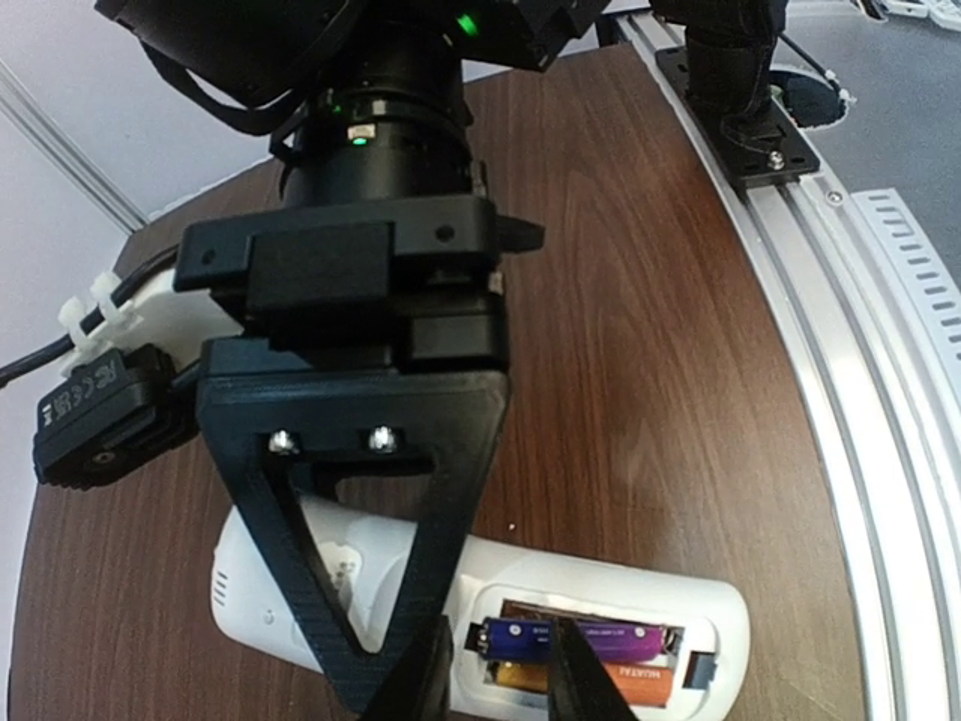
For the fingers to line up with the orange battery at column 641, row 684, the hand should shift 3 centimetres to the right.
The distance from the fingertips to the dark purple-blue battery at column 505, row 639 is 1 centimetre.
In the tool frame, the orange battery at column 641, row 684's up/down displacement from the approach line is 2 centimetres down.
